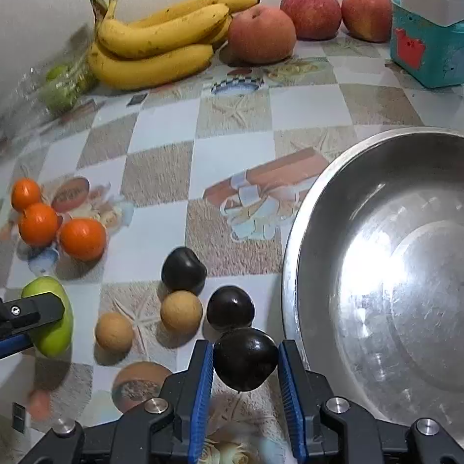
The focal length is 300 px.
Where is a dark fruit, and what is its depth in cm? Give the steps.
Location: (244, 354)
Opposite edges: (222, 381), (264, 333)
Size in the image = √((264 − 222)² + (381 − 333)²) = 64 px
True size ≈ 2.7 cm
Depth = focal length × true size ÷ size in the image = 300 × 2.7 ÷ 64 = 12.7 cm
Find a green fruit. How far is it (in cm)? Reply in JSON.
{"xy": [52, 338], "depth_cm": 15.2}
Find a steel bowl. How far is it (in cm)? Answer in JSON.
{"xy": [439, 289], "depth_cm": 16.0}
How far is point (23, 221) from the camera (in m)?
0.213
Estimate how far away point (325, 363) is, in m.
0.145
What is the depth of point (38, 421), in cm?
17.8
